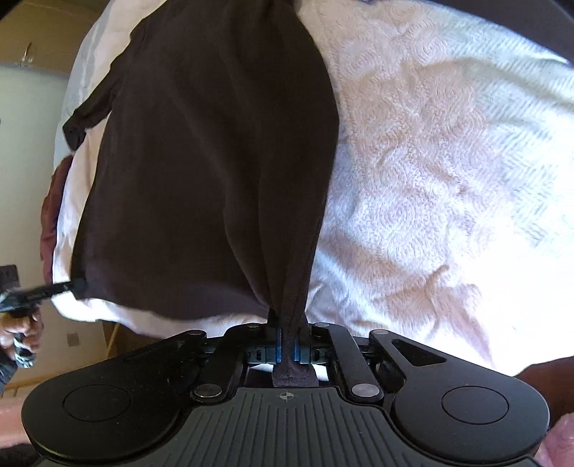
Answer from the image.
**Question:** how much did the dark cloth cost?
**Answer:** can't tell from a photo

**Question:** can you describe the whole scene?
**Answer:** it's a tilted view looking down at a bed with a rumpled white cover, with a dark brown cloth stretched across it. a black gripper at the bottom pinches one part of the cloth, and a second gripper on the left, with a hand by it, has hold of another part. there's a pale wall and some floor over on the left side.

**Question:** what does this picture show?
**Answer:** a black gripper is holding a piece of dark brown fabric over a bed with a white cover, while another gripper at the left edge holds part of the fabric too.

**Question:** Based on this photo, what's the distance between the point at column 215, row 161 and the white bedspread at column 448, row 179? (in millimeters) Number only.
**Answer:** 189

